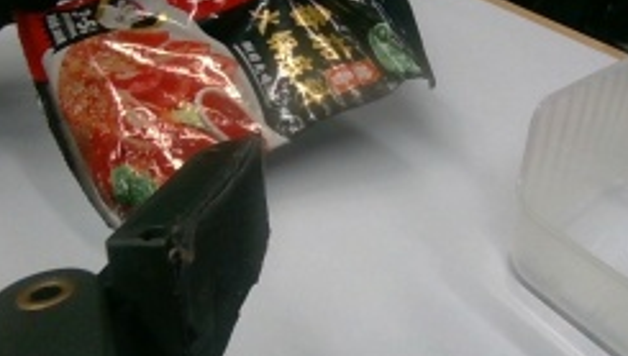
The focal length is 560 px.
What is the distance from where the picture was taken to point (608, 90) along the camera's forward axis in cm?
27.3

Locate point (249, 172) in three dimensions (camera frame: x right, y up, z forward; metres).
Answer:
(-0.010, 0.001, 0.090)

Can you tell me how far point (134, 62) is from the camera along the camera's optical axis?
32.1 cm

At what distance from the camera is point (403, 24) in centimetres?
32.7

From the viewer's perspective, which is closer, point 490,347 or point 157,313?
point 157,313

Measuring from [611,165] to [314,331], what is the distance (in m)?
0.20

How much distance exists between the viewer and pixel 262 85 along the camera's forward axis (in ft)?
1.06

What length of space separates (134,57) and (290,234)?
0.13 metres

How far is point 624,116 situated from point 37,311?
31.1 cm

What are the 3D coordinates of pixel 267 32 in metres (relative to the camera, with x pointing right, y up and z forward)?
(-0.026, 0.086, 0.331)

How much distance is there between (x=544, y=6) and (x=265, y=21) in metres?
1.51

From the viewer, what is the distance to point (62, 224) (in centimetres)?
31.7

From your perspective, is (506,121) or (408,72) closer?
(408,72)

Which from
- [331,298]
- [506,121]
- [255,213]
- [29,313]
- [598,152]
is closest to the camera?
[29,313]

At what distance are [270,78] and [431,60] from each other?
0.19 meters

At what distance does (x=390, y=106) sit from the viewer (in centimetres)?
40.7

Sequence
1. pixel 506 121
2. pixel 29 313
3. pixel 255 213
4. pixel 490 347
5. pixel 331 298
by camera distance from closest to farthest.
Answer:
pixel 29 313, pixel 255 213, pixel 490 347, pixel 331 298, pixel 506 121

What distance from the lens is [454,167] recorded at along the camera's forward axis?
0.35m

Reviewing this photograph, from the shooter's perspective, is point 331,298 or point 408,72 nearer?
point 331,298

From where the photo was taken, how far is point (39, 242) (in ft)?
1.01

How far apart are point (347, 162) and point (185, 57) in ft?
0.37

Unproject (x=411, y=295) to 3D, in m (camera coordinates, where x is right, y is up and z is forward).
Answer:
(0.049, -0.058, 0.275)

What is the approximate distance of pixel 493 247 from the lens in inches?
11.73
